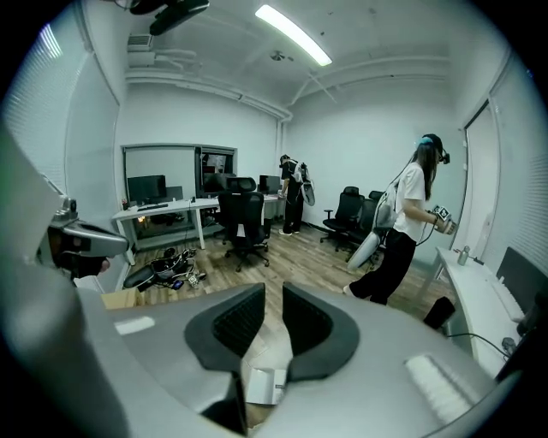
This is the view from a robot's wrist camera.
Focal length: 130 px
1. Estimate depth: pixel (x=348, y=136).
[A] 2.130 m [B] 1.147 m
[A]
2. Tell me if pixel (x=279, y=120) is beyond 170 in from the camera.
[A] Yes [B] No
[B]
